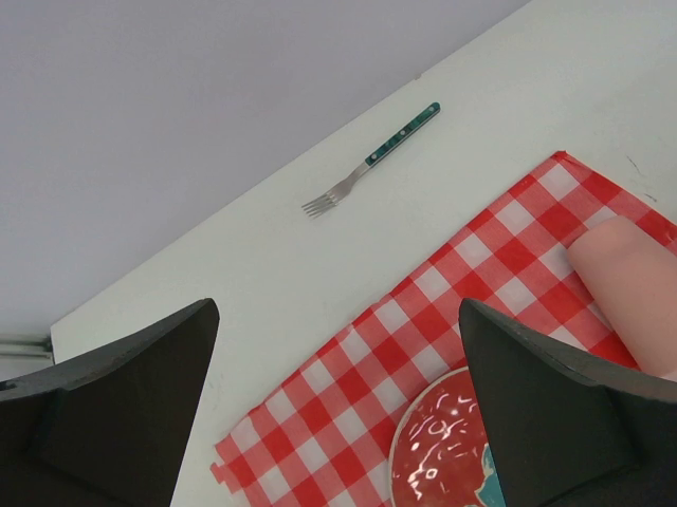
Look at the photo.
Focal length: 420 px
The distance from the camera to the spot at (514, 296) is 43.5 cm.
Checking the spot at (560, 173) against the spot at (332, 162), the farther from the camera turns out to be the spot at (332, 162).
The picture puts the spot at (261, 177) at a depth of 59.4 cm.
